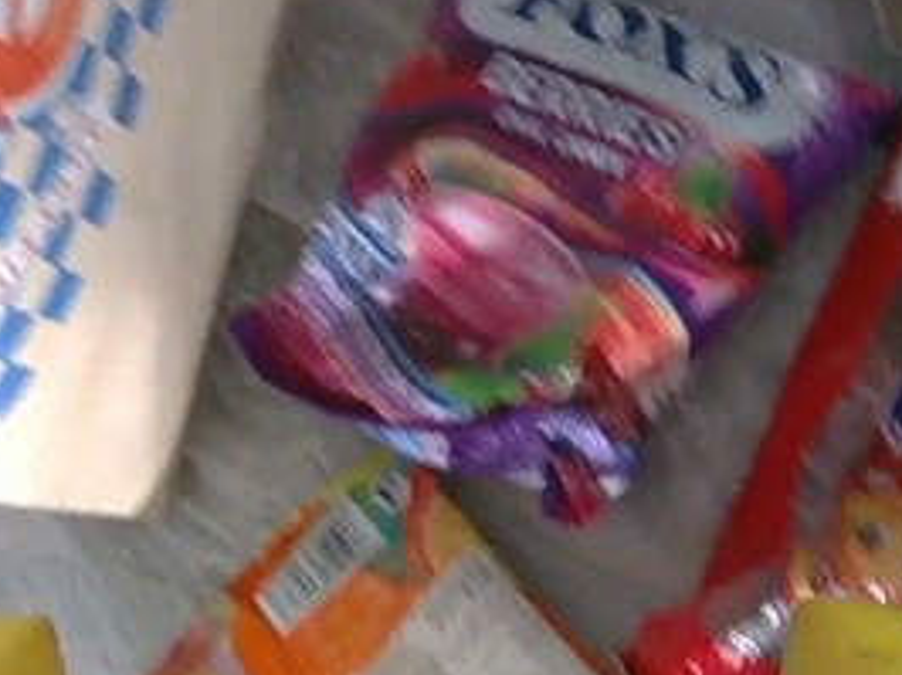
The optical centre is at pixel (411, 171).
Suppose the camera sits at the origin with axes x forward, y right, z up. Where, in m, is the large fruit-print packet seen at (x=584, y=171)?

(0.324, 0.042, 0.000)

